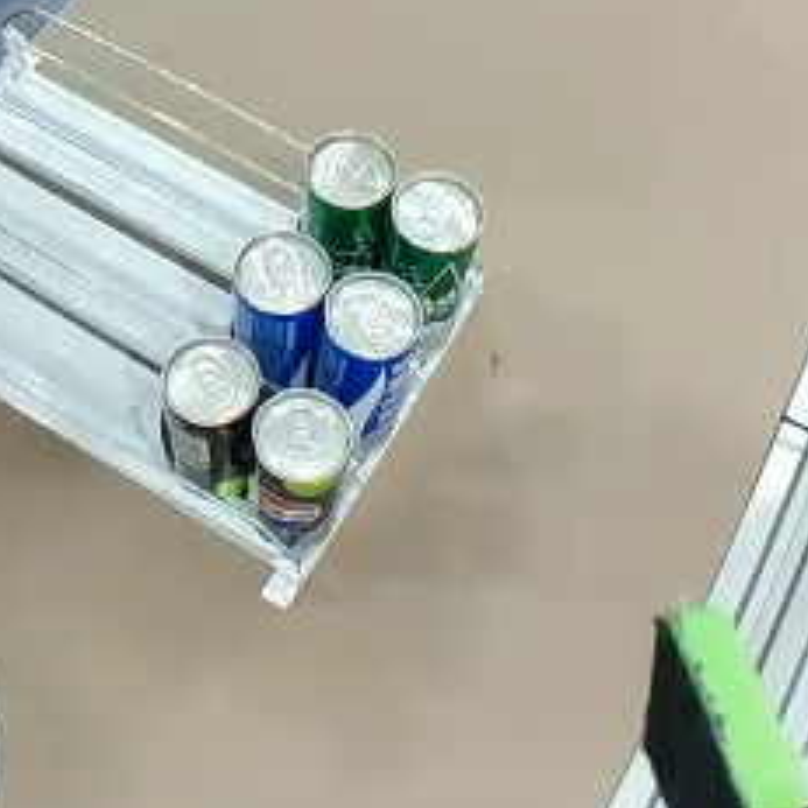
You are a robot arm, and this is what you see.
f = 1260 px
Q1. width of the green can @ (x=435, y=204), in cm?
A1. It's about 4.5 cm across.

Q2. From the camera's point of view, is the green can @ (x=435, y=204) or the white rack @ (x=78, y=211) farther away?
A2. The farther one is the white rack.

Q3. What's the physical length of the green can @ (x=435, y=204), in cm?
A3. Approximately 7.7 cm.

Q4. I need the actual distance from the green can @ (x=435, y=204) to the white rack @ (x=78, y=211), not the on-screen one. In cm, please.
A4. roughly 26.4 cm

